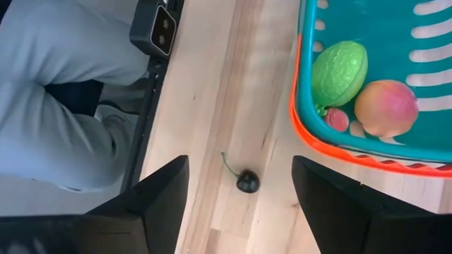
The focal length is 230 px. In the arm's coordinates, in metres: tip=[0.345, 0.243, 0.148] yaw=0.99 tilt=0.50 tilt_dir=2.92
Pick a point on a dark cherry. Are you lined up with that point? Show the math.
Dark cherry: pixel (248, 182)
Spot straight below the gripper: (260, 157)
Offset right in the image ≈ -0.012 m
Offset up in the image ≈ -0.024 m
Image right, in the arm's axes = (cos(yaw), sin(yaw)) = (cos(0.99), sin(0.99)) = (0.549, 0.836)
Image up, in the arm's axes = (-sin(yaw), cos(yaw)) = (-0.836, 0.549)
Move = offset right × image right + offset up × image up = -0.012 × (0.549, 0.836) + (-0.024) × (-0.836, 0.549) = (0.013, -0.023) m
Target = tip + move = (0.345, 0.243) + (0.013, -0.023) = (0.358, 0.220) m
Length of the move = √(0.013² + (-0.023)²) = 0.026 m
Lined up (within 0.02 m)? 0.026 ≥ 0.02, so no
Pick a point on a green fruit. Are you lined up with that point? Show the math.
Green fruit: pixel (340, 66)
Spot straight below the gripper: (260, 157)
Offset right in the image ≈ 0.074 m
Offset up in the image ≈ 0.084 m
Image right, in the arm's axes = (cos(yaw), sin(yaw)) = (cos(0.99), sin(0.99)) = (0.549, 0.836)
Image up, in the arm's axes = (-sin(yaw), cos(yaw)) = (-0.836, 0.549)
Move = offset right × image right + offset up × image up = 0.074 × (0.549, 0.836) + 0.084 × (-0.836, 0.549) = (-0.030, 0.108) m
Target = tip + move = (0.345, 0.243) + (-0.030, 0.108) = (0.315, 0.351) m
Length of the move = √((-0.030)² + 0.108²) = 0.112 m
Lined up (within 0.02 m)? 0.112 ≥ 0.02, so no
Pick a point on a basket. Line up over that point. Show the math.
Basket: pixel (383, 22)
Spot straight below the gripper: (260, 157)
Offset right in the image ≈ 0.136 m
Offset up in the image ≈ 0.149 m
Image right, in the arm's axes = (cos(yaw), sin(yaw)) = (cos(0.99), sin(0.99)) = (0.549, 0.836)
Image up, in the arm's axes = (-sin(yaw), cos(yaw)) = (-0.836, 0.549)
Move = offset right × image right + offset up × image up = 0.136 × (0.549, 0.836) + 0.149 × (-0.836, 0.549) = (-0.050, 0.195) m
Target = tip + move = (0.345, 0.243) + (-0.050, 0.195) = (0.295, 0.438) m
Length of the move = √((-0.050)² + 0.195²) = 0.201 m
Lined up before the move (within 0.02 m)? 0.201 ≥ 0.02, so no
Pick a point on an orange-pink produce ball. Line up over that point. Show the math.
Orange-pink produce ball: pixel (386, 109)
Spot straight below the gripper: (260, 157)
Offset right in the image ≈ 0.117 m
Offset up in the image ≈ 0.046 m
Image right, in the arm's axes = (cos(yaw), sin(yaw)) = (cos(0.99), sin(0.99)) = (0.549, 0.836)
Image up, in the arm's axes = (-sin(yaw), cos(yaw)) = (-0.836, 0.549)
Move = offset right × image right + offset up × image up = 0.117 × (0.549, 0.836) + 0.046 × (-0.836, 0.549) = (0.026, 0.123) m
Target = tip + move = (0.345, 0.243) + (0.026, 0.123) = (0.371, 0.366) m
Length of the move = √(0.026² + 0.123²) = 0.126 m
Lined up before the move (within 0.02 m)? 0.126 ≥ 0.02, so no
